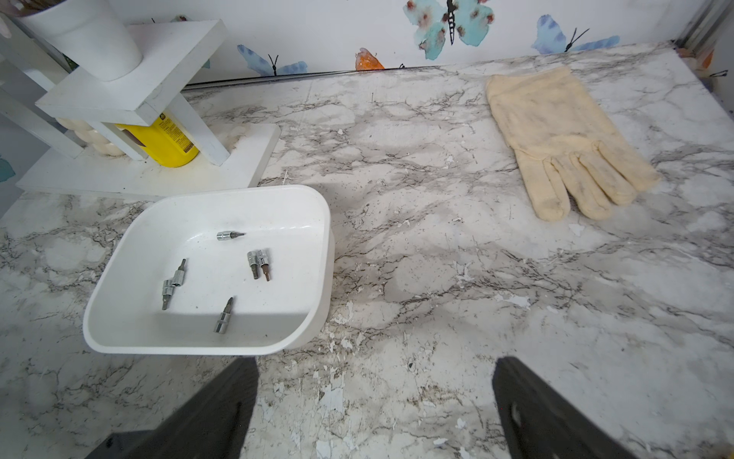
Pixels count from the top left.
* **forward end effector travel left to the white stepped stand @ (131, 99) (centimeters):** 19.9
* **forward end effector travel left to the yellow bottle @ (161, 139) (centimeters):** 30.4
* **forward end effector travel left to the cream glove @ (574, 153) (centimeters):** 26.1
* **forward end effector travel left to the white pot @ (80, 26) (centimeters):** 20.7
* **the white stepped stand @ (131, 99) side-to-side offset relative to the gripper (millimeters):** left by 223
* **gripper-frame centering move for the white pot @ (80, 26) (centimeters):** left by 25.2 and up by 13.4
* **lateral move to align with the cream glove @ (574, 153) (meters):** right by 0.252
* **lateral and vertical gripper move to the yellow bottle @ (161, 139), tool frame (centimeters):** left by 29.0 and up by 3.1
